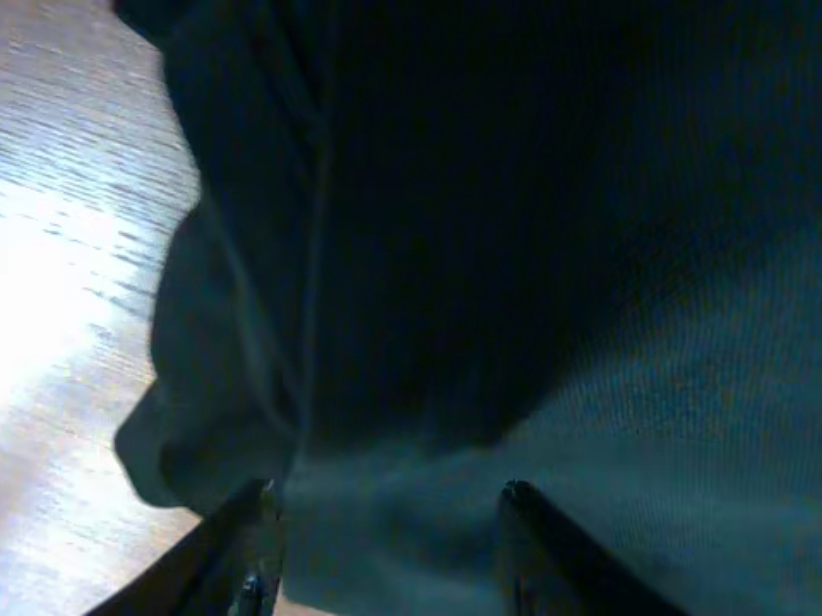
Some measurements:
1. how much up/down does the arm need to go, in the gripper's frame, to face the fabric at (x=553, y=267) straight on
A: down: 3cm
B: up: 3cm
B
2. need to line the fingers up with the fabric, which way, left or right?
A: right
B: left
A
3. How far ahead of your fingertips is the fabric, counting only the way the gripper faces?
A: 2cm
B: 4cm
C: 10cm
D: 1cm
B
